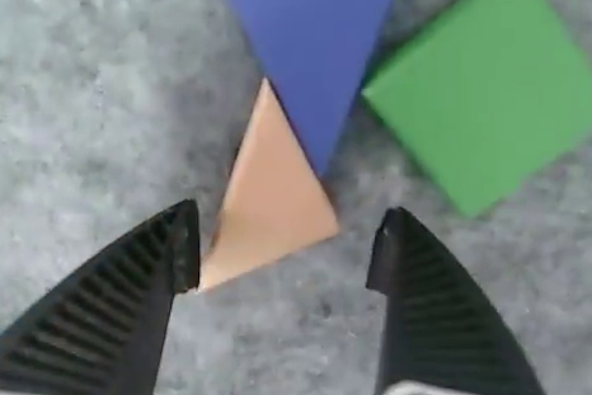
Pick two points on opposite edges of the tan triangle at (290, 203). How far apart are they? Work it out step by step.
True span: about 2.4 cm
Endpoints: (229, 183), (336, 219)
Span in the image = sqrt((336 - 229)^2 + (219 - 183)^2) = 113 px
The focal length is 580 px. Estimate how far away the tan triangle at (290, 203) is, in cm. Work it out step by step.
Depth = focal length * true span / span in the image = 580 * 2.4 / 113 = 12.3 cm
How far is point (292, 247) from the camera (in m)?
0.125
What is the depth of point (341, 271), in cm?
13.2
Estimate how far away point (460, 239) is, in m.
0.128
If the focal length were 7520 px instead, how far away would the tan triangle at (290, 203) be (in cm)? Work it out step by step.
Depth = focal length * true span / span in the image = 7520 * 2.4 / 113 = 159.7 cm
